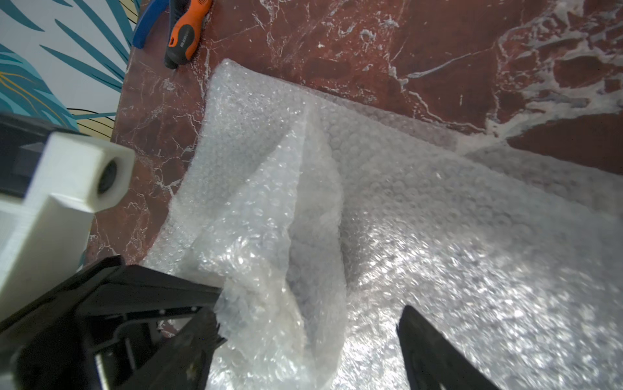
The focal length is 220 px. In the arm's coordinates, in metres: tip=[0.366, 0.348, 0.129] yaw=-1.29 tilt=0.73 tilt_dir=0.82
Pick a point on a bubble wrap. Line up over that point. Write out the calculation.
Bubble wrap: at (459, 242)
Spot straight below the gripper: (359, 271)
Offset right in the picture ≈ 0.076 m
Offset up in the picture ≈ 0.026 m
Picture right, in the arm's axes = (cos(yaw), sin(yaw)) = (cos(-1.29), sin(-1.29)) = (0.277, -0.961)
Picture up, in the arm's axes = (-sin(yaw), cos(yaw)) = (0.961, 0.277)
Move = offset right × picture right + offset up × picture up = 0.076 × (0.277, -0.961) + 0.026 × (0.961, 0.277) = (0.046, -0.066) m
Target = tip + move = (0.366, 0.348) + (0.046, -0.066) = (0.412, 0.282) m
Distance to move = √(0.046² + (-0.066)²) = 0.080 m
Lined up before moving (within 0.02 m)? 0.080 ≥ 0.02, so no
